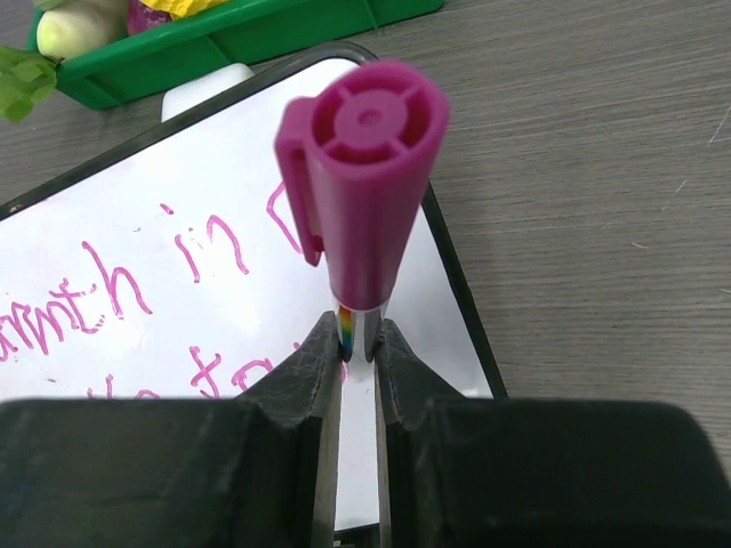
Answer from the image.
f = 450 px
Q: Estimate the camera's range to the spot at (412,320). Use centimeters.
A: 17.8 cm
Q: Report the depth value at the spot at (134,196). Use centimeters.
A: 17.9 cm
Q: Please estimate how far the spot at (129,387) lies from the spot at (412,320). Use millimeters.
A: 141 mm
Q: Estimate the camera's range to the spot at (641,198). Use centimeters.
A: 24.0 cm
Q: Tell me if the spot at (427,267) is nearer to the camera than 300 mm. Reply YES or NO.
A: YES
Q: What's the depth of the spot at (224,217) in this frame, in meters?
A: 0.176 m
